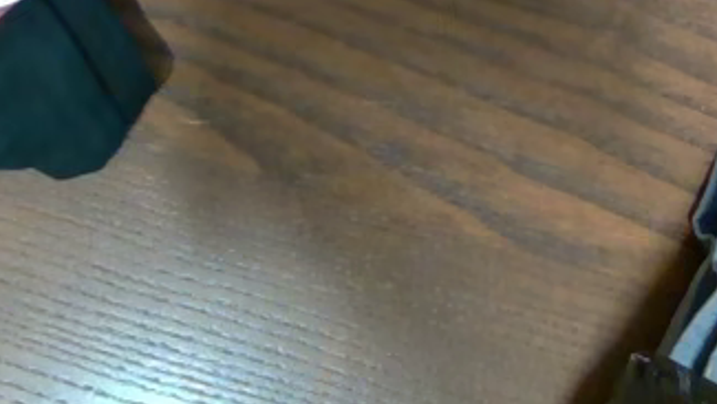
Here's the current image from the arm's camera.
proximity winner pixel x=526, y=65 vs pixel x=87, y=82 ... Pixel x=87, y=82.
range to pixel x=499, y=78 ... 0.217 meters.
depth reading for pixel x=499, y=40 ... 0.217 meters.
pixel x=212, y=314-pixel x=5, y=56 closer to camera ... Pixel x=5, y=56.
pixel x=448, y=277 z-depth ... 0.216 meters.
